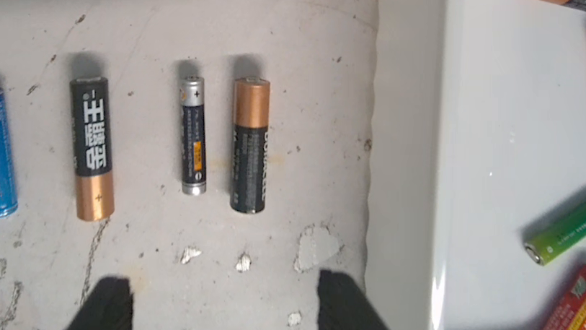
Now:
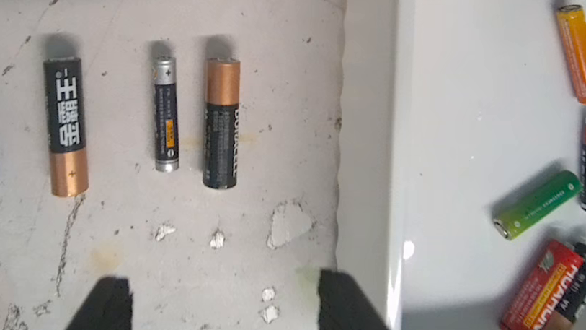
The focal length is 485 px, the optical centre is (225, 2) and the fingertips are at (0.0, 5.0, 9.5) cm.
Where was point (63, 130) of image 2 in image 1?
[89, 153]
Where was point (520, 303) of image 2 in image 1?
out of view
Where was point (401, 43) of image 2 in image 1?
[448, 74]
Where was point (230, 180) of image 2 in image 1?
[258, 204]
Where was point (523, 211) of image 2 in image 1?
[556, 235]
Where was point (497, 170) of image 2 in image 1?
[529, 193]
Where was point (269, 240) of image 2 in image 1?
[295, 264]
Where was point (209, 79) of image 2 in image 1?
[238, 100]
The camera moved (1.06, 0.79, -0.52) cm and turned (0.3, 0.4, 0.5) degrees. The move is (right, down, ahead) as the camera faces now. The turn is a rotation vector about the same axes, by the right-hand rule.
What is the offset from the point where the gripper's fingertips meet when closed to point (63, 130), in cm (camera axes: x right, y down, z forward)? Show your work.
In image 1: (89, 153)
Lens distortion: small
Without the rotation = (89, 153) rotated by (-0.3, -0.4, -0.5) degrees = (86, 157)
Shift in y = 157 - 130 = 27 px
Pixels from centre = 157 - 2 = 155 px
Depth = (focal length * move down - pixels from centre * move ahead) / shift = (485 * 0.79 - 155 * (-0.52)) / 27 = (383.15 - (-80.6)) / 27 = 463.75 / 27 = 17.2 cm
Right of the camera ≈ -5.7 cm
Down from the camera ≈ 4.2 cm
Offset = (right, down, depth) - fingertips = (-5.7, 4.2, 17.2) - (0.0, 5.0, 9.5) = (-5.7, -0.8, 7.7) cm
Would the fingertips close on that exact spot? no
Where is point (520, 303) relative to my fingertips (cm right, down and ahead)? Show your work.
In image 1: out of view, so can't triangulate
Depth ≈ 22.3 cm
Right of the camera ≈ 13.7 cm
Down from the camera ≈ 12.9 cm
Offset = (right, down, depth) - fingertips = (13.7, 12.9, 22.3) - (0.0, 5.0, 9.5) = (13.7, 7.9, 12.8) cm
Would the fingertips close on that exact spot? no
